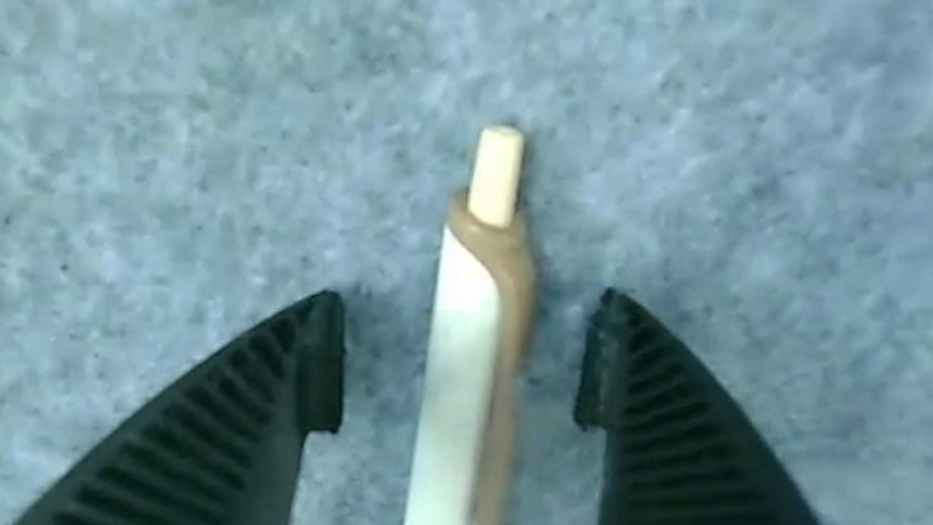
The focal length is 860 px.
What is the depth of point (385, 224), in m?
0.11
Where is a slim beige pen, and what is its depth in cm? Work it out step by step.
Location: (470, 350)
Edge pixels: (426, 368), (517, 380)
Apparent size = sqrt((517 - 426)^2 + (380 - 368)^2) = 92 px
True size ≈ 1.3 cm
Depth = focal length * true size / apparent size = 860 * 1.3 / 92 = 12.2 cm
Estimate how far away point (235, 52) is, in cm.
10.4
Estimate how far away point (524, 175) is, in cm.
11.1
